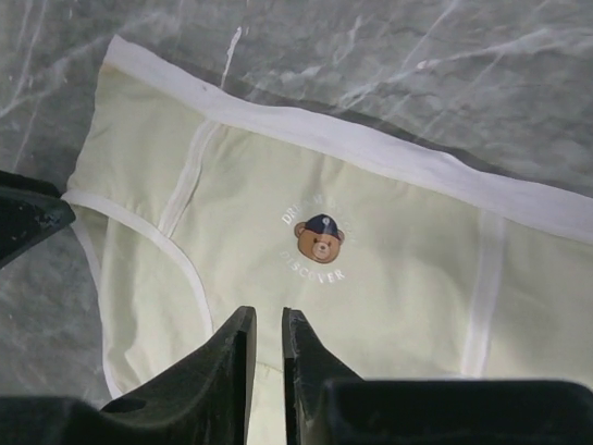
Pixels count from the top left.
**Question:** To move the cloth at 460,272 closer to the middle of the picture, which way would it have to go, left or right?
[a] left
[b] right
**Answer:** a

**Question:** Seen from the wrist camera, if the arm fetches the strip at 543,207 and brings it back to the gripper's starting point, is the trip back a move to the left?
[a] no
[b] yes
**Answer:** b

